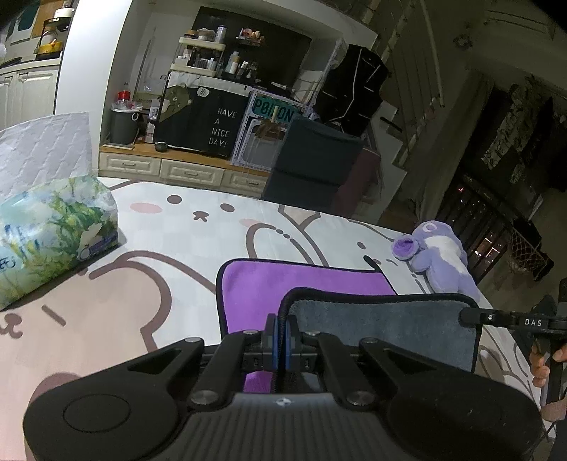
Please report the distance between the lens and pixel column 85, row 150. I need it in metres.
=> Depth: 0.206 metres.
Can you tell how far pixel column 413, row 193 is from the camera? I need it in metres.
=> The camera is 2.912 metres from pixel column 413, row 193.
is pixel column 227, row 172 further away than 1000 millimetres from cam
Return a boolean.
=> true
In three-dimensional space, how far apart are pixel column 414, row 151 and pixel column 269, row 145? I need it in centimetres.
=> I'd say 141.7 centimetres.
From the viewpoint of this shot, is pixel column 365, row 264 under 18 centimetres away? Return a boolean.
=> false
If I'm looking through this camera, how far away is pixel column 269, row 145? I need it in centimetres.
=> 182.0 centimetres.
